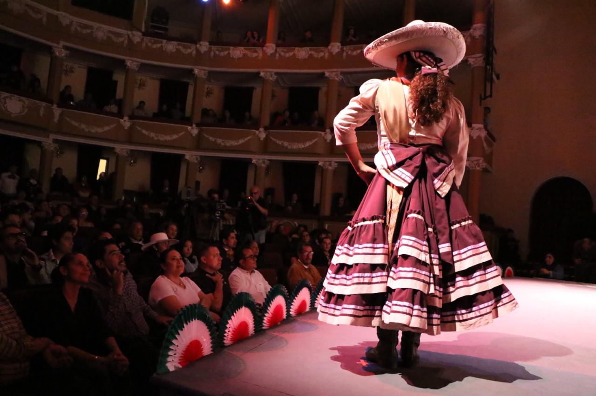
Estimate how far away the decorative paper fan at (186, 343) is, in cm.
222.1
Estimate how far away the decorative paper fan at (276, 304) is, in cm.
310.2
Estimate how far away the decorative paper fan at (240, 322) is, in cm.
266.6
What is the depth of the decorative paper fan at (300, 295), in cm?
357.2
